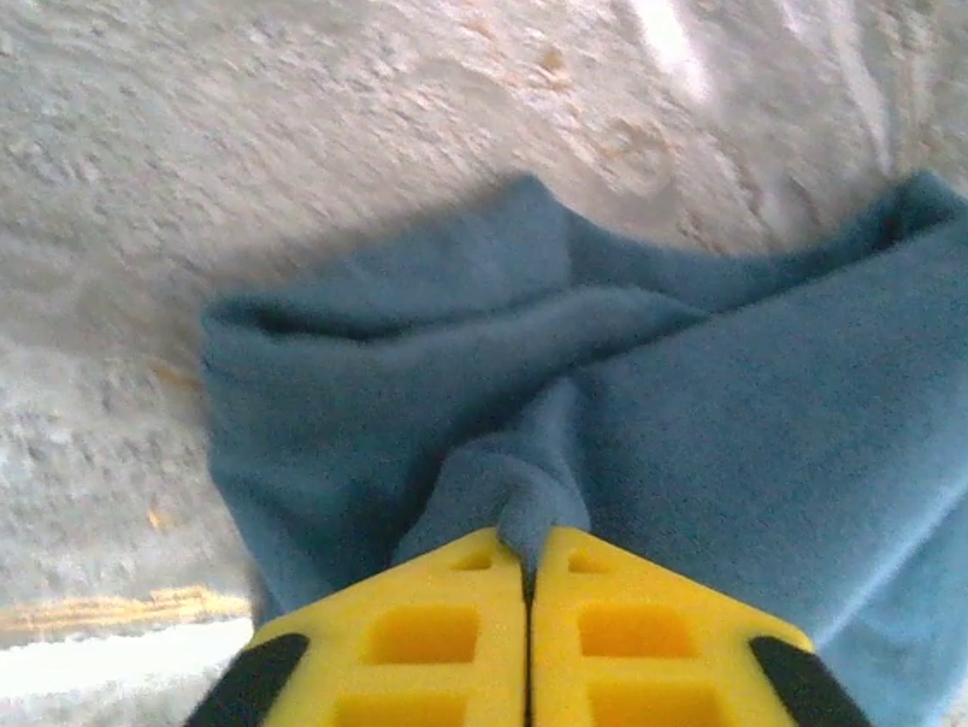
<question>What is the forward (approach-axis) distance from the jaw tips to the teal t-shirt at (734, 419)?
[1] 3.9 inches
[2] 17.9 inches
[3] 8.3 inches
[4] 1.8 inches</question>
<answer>[4] 1.8 inches</answer>
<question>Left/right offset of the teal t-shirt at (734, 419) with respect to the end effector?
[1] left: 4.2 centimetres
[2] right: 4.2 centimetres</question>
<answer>[2] right: 4.2 centimetres</answer>
